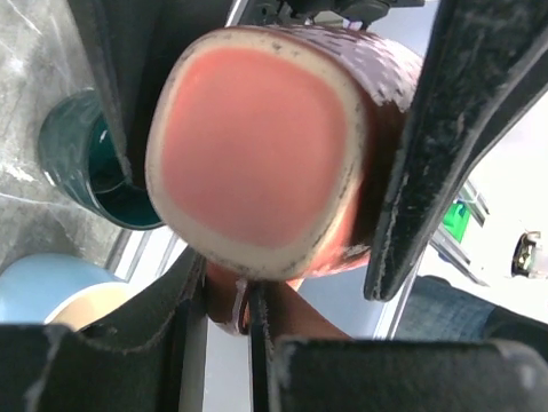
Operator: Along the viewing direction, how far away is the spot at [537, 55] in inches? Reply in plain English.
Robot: It's roughly 1.9 inches from the lens.
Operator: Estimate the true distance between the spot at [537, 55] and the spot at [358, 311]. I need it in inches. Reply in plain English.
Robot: About 26.5 inches.
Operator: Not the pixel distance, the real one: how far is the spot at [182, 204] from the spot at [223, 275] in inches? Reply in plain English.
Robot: Close to 1.4 inches.
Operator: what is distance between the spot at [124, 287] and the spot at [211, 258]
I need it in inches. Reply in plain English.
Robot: Approximately 7.6 inches.
